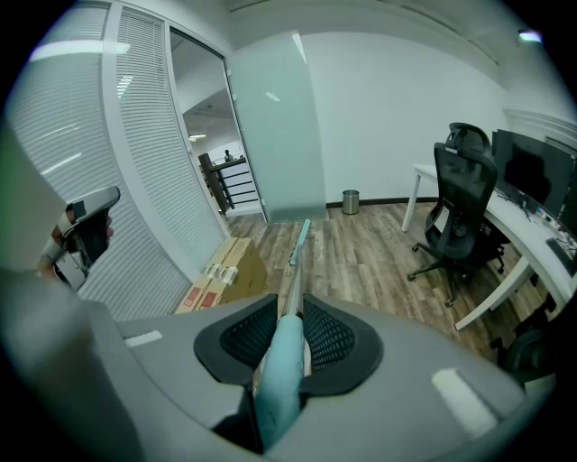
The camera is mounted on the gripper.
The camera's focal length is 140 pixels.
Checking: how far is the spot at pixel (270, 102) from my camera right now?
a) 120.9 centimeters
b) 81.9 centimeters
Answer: a)
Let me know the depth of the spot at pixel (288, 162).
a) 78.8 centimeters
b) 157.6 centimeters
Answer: b)
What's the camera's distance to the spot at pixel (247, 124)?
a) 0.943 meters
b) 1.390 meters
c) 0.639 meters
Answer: b)
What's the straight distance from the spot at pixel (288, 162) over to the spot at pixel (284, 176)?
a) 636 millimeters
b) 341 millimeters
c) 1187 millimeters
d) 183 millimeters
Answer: d)
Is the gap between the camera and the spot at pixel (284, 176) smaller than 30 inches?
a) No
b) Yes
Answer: a)
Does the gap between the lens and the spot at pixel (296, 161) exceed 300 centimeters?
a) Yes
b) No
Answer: b)
